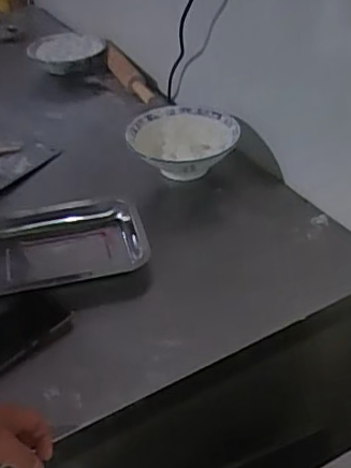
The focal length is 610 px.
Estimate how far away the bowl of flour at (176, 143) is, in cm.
106.2
